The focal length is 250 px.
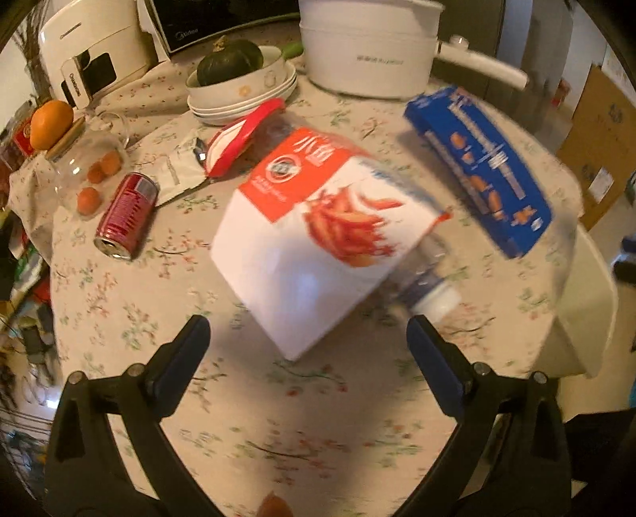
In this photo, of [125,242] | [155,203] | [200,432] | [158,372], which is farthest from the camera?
[155,203]

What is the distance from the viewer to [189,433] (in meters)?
0.130

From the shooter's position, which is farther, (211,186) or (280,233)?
(211,186)

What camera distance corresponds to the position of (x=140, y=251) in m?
0.214

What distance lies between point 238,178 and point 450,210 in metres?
0.221

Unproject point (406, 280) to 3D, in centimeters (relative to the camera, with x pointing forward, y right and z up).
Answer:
(13.6, 5.9, -1.8)

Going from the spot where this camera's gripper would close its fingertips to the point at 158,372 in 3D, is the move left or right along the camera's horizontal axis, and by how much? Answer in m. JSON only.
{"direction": "left", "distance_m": 0.051}

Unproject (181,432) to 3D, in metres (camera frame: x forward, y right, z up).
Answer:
(0.130, -0.097, -0.141)

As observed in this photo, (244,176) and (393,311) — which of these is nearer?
(393,311)

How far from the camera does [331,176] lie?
0.507 feet

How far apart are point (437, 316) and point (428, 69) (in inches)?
14.55

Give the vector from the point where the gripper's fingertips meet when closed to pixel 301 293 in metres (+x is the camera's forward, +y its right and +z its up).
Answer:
(0.018, -0.004, 0.008)

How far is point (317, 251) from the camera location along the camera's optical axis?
0.145 meters

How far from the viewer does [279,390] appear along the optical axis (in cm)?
14.8

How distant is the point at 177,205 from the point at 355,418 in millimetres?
263

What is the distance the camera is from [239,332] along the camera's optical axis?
171 mm

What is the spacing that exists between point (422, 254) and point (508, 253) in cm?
12.3

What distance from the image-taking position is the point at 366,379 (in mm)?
147

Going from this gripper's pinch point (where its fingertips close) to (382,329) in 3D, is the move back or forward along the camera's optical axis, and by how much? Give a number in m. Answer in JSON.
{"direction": "forward", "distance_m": 0.033}

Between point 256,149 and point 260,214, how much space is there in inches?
5.65

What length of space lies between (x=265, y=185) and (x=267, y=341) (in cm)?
11.1

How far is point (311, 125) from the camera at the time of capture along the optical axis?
28.5cm

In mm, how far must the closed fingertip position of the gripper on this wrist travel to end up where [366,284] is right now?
36

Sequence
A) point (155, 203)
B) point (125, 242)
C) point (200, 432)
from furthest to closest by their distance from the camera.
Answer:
point (155, 203) > point (125, 242) > point (200, 432)

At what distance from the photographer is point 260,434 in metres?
0.132

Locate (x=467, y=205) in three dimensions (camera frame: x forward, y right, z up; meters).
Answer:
(0.206, 0.161, 0.045)

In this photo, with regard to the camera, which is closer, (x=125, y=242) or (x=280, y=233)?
(x=280, y=233)
